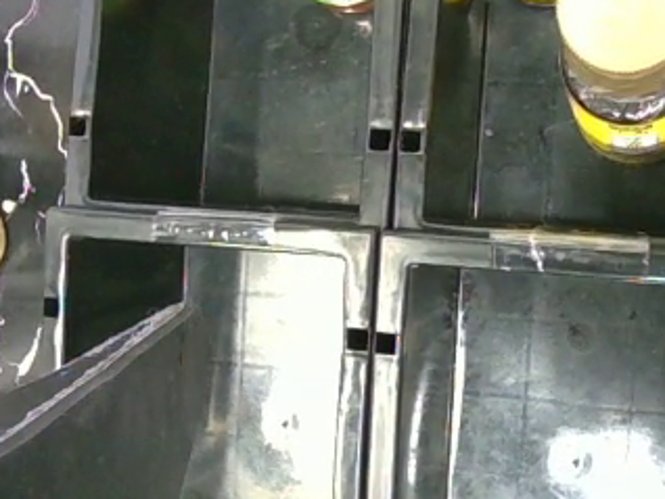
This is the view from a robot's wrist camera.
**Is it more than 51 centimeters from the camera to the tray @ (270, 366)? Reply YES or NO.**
NO

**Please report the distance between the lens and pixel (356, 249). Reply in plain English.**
The camera is 25.5 centimeters from pixel (356, 249).

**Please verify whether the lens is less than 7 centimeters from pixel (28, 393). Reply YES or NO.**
NO

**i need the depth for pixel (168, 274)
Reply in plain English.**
Around 35.1 centimeters.

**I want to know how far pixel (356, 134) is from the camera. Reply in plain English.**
Estimated at 33.9 centimeters.

